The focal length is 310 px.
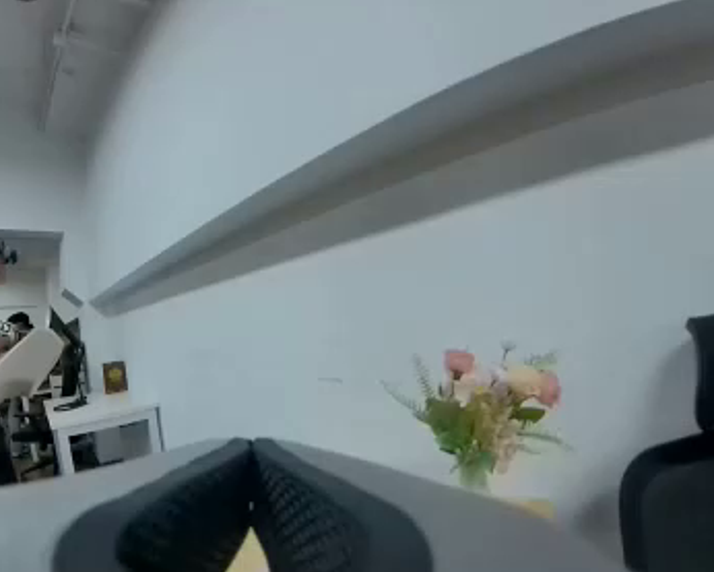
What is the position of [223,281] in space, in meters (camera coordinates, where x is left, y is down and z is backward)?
(0.504, -0.016, -1.117)

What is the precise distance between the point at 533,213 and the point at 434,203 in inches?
8.01

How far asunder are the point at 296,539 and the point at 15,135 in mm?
4125

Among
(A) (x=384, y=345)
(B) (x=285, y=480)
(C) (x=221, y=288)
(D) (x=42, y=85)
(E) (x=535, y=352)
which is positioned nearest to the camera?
(B) (x=285, y=480)

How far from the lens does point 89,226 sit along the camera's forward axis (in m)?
2.08

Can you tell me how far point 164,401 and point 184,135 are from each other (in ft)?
4.67

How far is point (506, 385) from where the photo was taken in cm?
35.8

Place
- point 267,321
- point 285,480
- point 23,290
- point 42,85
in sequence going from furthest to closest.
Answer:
point 23,290 → point 42,85 → point 267,321 → point 285,480

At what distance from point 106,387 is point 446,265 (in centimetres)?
239.5

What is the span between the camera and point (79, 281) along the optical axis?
2160mm

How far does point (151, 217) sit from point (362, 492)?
1.47 meters

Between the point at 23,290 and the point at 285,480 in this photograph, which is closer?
the point at 285,480

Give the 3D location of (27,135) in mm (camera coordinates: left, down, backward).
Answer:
(3278, -1670, -1855)

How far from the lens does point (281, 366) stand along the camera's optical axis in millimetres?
945

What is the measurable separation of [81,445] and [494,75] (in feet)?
12.62

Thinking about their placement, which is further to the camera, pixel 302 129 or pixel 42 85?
pixel 42 85

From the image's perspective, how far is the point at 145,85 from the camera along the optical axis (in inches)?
51.74

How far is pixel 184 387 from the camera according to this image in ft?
4.29

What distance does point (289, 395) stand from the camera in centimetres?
92.4

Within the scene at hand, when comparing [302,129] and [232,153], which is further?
[232,153]

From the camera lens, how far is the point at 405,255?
73.7 centimetres

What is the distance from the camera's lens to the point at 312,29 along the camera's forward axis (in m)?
0.66

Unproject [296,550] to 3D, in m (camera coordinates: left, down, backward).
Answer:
(0.013, 0.079, -0.077)
